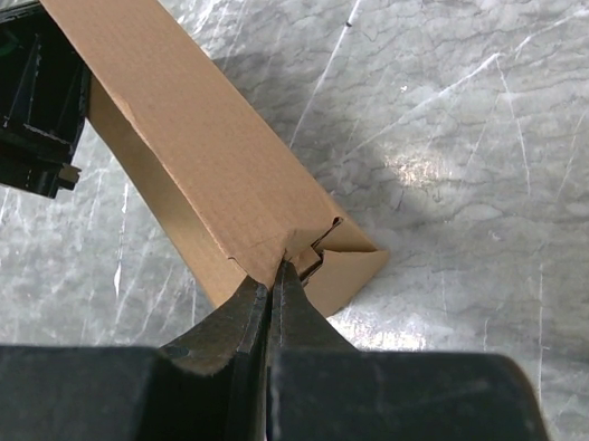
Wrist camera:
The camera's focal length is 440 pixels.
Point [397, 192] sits 23.2 centimeters from the camera.
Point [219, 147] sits 16.2 centimeters from the camera.
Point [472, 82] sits 21.5 centimeters from the camera.
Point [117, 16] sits 19.0 centimeters from the camera.
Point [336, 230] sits 17.2 centimeters from the camera.
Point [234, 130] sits 17.0 centimeters from the camera.
